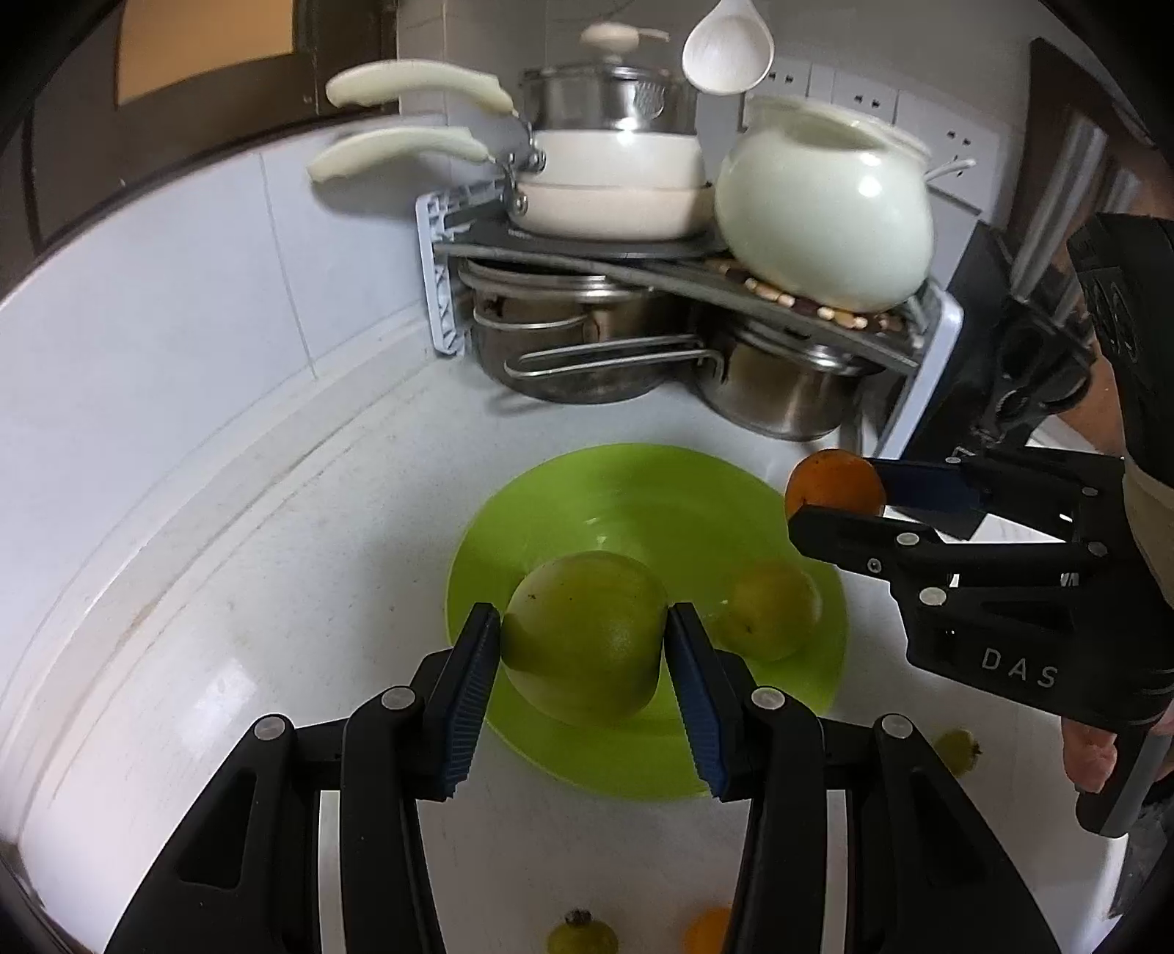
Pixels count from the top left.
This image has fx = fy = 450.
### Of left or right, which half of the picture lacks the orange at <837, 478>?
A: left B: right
A

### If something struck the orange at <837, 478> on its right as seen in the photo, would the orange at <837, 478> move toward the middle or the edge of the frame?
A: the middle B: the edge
A

